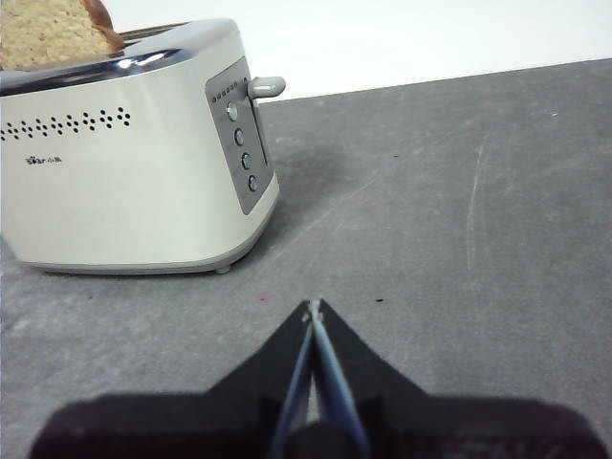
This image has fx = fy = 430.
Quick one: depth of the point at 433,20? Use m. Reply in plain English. The distance between the lens and the point at 433,20 is 0.684 m.
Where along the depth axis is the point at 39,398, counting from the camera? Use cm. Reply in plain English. In camera coordinates, the point at 39,398 has a depth of 29.3 cm.
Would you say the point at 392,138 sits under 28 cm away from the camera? No.
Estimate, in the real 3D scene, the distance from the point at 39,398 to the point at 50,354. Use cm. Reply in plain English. Measured point to point, the point at 39,398 and the point at 50,354 are 4.3 cm apart.
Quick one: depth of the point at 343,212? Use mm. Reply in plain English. The range from the camera to the point at 343,212 is 423 mm.
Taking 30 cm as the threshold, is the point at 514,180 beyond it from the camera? Yes.
